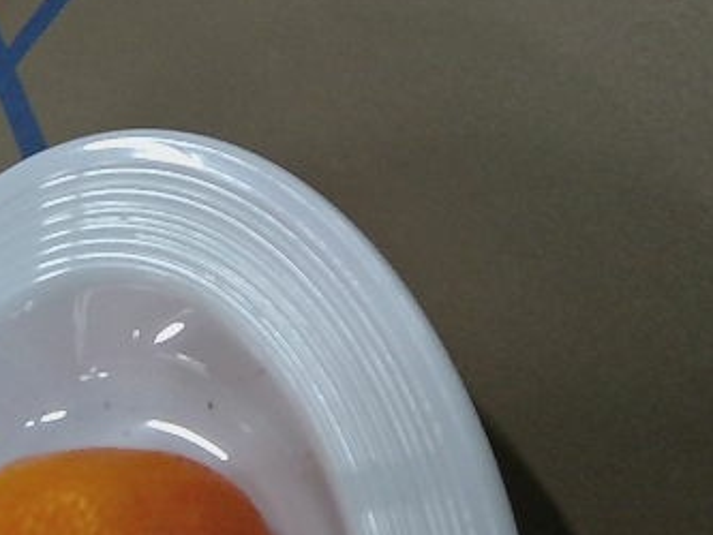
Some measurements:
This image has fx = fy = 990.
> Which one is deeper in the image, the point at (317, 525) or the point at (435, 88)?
point at (435, 88)
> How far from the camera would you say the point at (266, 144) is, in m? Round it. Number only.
0.23
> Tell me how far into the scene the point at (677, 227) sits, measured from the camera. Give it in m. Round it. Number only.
0.17
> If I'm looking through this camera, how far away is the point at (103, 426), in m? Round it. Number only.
0.22
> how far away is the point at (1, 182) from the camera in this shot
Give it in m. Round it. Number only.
0.23
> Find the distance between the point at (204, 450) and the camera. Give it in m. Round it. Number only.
0.20
